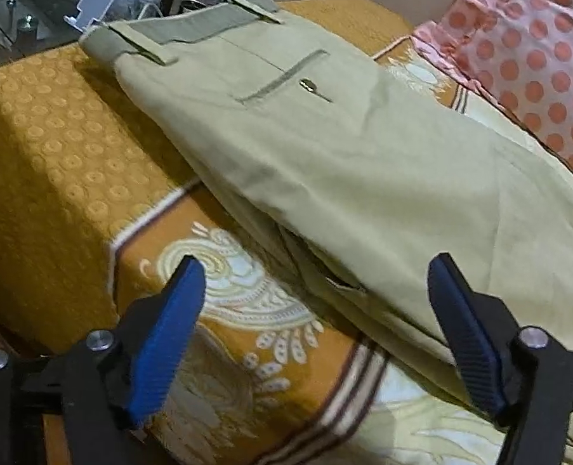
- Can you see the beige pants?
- yes
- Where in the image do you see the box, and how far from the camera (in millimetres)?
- box not found
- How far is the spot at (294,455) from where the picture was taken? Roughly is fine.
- around 146 millimeters
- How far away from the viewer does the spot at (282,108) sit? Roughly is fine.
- around 189 millimeters
